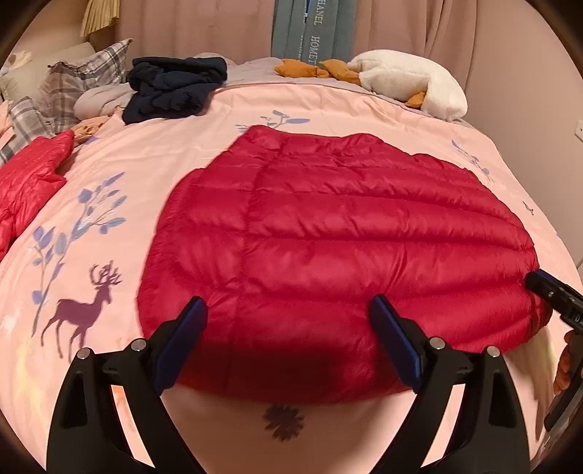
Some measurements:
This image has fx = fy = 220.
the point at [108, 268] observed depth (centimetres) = 17
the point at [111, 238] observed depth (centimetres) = 20
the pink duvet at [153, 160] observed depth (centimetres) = 32
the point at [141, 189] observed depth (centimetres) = 26
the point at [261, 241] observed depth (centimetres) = 12
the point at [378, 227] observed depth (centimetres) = 13
